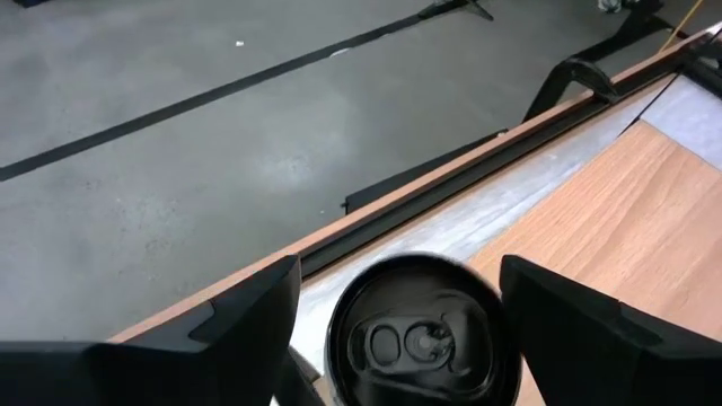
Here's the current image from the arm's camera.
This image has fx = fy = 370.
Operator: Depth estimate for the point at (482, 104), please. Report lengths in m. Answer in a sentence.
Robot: The point at (482, 104) sits about 1.63 m away.
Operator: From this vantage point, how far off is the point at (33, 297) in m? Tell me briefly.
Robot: About 1.08 m.
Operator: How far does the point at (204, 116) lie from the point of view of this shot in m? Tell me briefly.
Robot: 1.49 m or so.
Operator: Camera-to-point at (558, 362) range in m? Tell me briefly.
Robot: About 0.08 m from the camera.
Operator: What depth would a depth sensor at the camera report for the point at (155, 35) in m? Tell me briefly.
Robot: Estimated at 1.74 m.
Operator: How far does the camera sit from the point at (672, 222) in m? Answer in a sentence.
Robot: It's 0.31 m away.
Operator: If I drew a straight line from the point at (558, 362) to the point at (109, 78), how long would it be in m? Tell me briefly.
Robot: approx 1.98 m
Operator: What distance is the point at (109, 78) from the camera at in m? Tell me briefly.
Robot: Roughly 1.57 m from the viewpoint.
